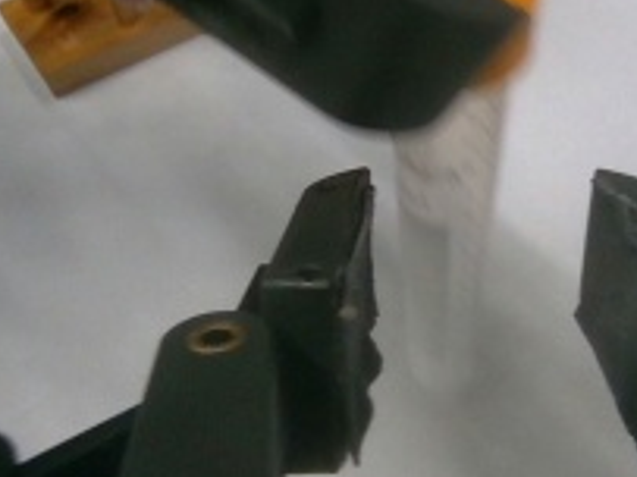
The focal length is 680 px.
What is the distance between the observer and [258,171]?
283 millimetres

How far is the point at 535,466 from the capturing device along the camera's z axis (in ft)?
0.661

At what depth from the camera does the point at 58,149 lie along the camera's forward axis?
0.993ft

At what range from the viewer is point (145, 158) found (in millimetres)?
294

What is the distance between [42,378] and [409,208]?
17.6 centimetres

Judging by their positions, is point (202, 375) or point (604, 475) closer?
point (202, 375)

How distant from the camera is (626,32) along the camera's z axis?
1.023 feet

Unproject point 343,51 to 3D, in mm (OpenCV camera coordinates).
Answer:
(3, -19, 68)

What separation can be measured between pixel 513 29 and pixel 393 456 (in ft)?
0.548

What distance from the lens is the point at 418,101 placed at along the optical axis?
0.071m

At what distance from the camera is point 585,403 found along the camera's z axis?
0.689ft

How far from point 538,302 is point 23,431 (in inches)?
6.72

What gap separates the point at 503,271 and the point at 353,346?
176mm

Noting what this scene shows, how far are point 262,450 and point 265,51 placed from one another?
40 millimetres

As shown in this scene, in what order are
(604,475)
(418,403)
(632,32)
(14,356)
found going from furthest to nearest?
(632,32) > (14,356) > (418,403) > (604,475)

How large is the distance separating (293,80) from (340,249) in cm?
2.0

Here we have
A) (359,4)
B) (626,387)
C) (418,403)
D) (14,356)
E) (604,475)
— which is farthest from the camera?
(14,356)

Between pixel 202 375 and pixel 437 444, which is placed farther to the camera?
pixel 437 444

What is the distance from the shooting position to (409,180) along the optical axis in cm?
10.1

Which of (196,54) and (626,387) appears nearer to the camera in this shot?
(626,387)

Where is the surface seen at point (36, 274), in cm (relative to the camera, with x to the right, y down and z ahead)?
(-10.1, 1.2, 26.5)

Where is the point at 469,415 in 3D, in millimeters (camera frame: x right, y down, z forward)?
(48, 55, 213)

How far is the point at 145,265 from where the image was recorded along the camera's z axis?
262 mm
